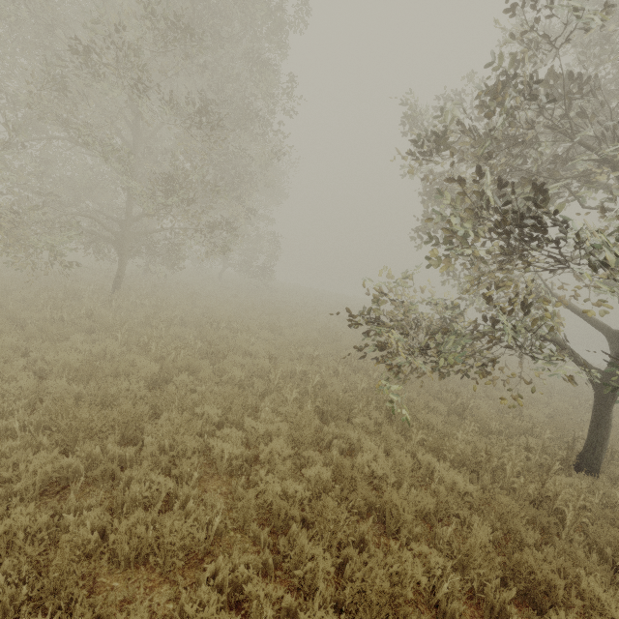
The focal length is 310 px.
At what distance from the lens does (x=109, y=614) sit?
2.76 metres

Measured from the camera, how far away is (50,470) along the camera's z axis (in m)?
3.80

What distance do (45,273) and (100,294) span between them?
5.91ft

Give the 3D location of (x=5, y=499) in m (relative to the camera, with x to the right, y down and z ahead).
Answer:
(-3.70, 2.31, 3.76)

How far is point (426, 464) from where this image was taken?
6098mm

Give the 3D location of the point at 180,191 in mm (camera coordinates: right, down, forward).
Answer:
(-4700, -4277, 11266)

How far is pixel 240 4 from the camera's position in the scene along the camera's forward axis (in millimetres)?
10406

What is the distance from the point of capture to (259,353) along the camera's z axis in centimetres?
1042

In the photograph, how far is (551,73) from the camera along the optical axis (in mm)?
5664

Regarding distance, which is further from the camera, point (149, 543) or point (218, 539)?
point (218, 539)

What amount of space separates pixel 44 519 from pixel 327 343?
11.1 m

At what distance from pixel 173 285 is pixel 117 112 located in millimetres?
10815

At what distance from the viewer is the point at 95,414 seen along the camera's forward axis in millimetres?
5336

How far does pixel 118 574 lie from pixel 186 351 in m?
5.54

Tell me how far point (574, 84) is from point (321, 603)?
35.1 ft

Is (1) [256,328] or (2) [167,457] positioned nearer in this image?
(2) [167,457]

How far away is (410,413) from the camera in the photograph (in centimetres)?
803

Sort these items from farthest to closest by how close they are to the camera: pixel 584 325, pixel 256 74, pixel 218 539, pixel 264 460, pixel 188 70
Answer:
pixel 584 325 → pixel 188 70 → pixel 256 74 → pixel 264 460 → pixel 218 539

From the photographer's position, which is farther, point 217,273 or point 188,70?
point 217,273

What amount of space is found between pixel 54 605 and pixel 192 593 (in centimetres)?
118

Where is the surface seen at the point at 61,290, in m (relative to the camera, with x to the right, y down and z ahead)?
(-9.09, -0.69, 11.34)

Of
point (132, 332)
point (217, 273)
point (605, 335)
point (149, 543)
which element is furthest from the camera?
point (217, 273)
